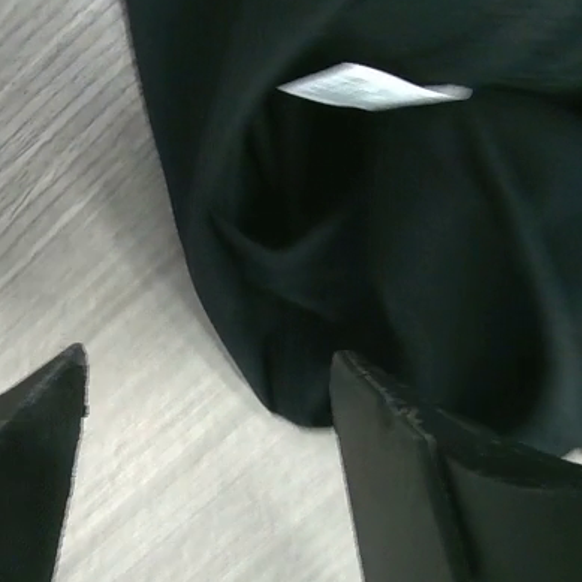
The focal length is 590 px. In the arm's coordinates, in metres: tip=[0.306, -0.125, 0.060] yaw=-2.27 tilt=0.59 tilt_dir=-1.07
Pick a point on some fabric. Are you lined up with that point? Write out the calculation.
Fabric: at (501, 241)
Going straight down, the gripper lands at: (179, 292)
Error right in the image: about 0.062 m
Error up in the image: about 0.034 m
Image right, in the arm's axes = (cos(yaw), sin(yaw)) = (cos(-2.27), sin(-2.27)) = (-0.644, -0.765)
Image up, in the arm's axes = (-sin(yaw), cos(yaw)) = (0.765, -0.644)
Move = error right * image right + error up * image up = 0.062 * (-0.644, -0.765) + 0.034 * (0.765, -0.644) = (-0.014, -0.069) m
Target = tip + move = (0.306, -0.125) + (-0.014, -0.069) = (0.292, -0.194) m
Distance to move = sqrt((-0.014)^2 + (-0.069)^2) = 0.070 m
Lined up (within 0.02 m)? 0.070 >= 0.02, so no
